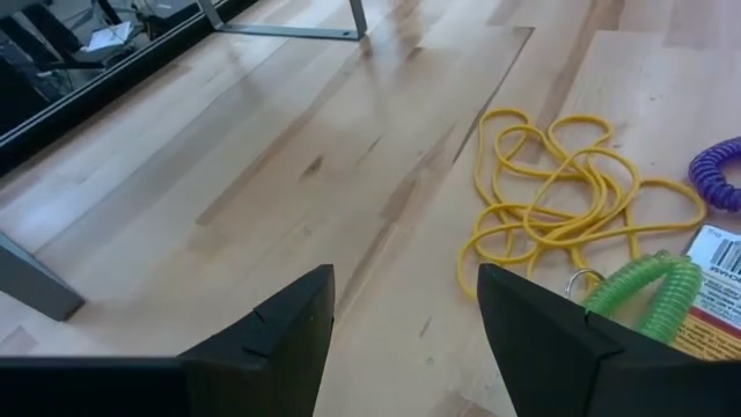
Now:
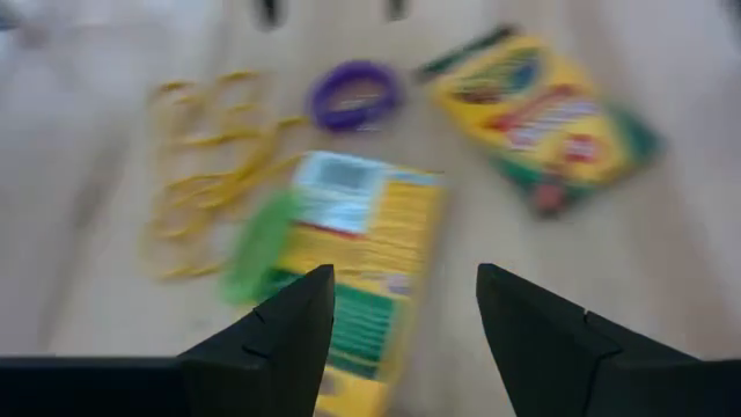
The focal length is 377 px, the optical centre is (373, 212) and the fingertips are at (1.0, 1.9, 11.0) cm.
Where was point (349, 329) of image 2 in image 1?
out of view
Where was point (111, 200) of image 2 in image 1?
[429, 202]
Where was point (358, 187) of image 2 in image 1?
out of view
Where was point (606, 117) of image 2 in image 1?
out of view
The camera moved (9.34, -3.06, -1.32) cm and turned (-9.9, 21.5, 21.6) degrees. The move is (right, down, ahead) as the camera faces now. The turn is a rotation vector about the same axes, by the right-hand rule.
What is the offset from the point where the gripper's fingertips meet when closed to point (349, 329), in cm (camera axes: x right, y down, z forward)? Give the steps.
In image 1: out of view, so can't triangulate
Depth ≈ 15.6 cm
Right of the camera = (x − centre x) × depth ÷ focal length = (349 − 373) × 15.6 ÷ 377 = -1.0 cm
Down from the camera = (y − centre y) × depth ÷ focal length = (329 − 212) × 15.6 ÷ 377 = 4.8 cm
Offset = (right, down, depth) − fingertips = (-1.0, 4.8, 15.6) − (1.0, 1.9, 11.0) = (-2.0, 2.9, 4.6) cm
Between the fingers? no
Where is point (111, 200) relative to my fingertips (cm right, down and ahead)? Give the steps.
In image 1: (429, 202)
Lens distortion: small
With the camera's turn undone = (429, 202) rotated by (9.9, -21.5, -21.6) degrees = (268, 142)
Disparity in x = 268 − 111 = 157 px
Pixels from centre = 268 − 373 = -105 px
Depth = (focal length × move right − pixels from centre × move ahead) ÷ disparity = (377 × 9.34 − (-105) × (-1.32)) ÷ 157 = (3521.18 − 138.6) ÷ 157 = 3382.58 ÷ 157 = 21.5 cm
Right of the camera ≈ -15.2 cm
Down from the camera ≈ -0.7 cm
Offset = (right, down, depth) − fingertips = (-15.2, -0.7, 21.5) − (1.0, 1.9, 11.0) = (-16.2, -2.6, 10.5) cm
Between the fingers? no
